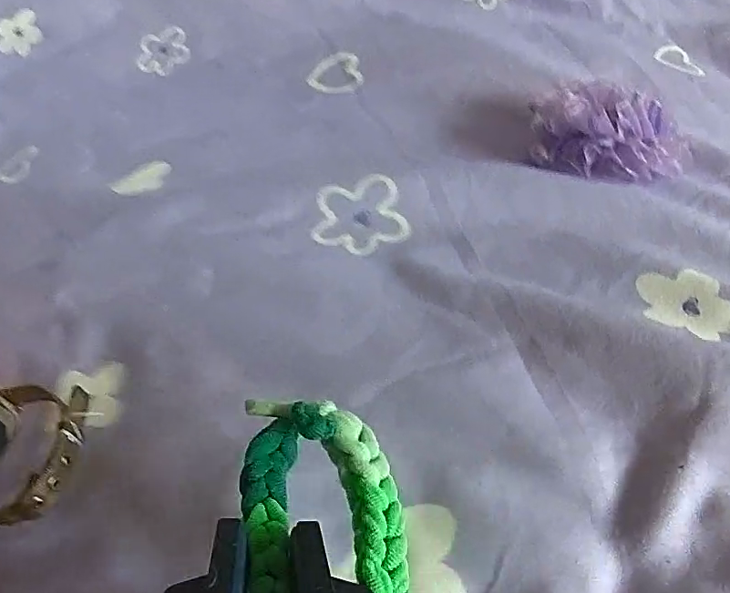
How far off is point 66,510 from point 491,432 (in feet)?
0.489

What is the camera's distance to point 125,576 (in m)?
0.148

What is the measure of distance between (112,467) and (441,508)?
11.6 centimetres

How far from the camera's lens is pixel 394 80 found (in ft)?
1.088

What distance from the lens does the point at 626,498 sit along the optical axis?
144 mm

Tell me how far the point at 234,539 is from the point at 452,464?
0.266 feet

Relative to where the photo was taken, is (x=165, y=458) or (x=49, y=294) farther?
(x=49, y=294)

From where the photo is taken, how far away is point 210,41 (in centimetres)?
38.3

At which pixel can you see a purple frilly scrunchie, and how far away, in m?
[606,131], 0.237 m

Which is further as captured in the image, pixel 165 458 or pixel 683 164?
pixel 683 164

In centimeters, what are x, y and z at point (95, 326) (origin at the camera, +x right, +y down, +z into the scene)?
(-12.2, 1.1, 23.5)

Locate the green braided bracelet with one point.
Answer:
(374,505)

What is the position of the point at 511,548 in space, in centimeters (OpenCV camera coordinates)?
(4.3, 6.7, 14.1)

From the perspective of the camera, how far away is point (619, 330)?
178mm

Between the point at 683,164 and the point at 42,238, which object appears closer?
the point at 683,164

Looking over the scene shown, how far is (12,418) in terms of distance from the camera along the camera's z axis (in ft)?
0.638

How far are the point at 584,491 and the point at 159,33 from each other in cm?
41.7

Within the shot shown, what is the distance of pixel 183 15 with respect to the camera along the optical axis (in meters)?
0.384

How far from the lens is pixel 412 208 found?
248mm
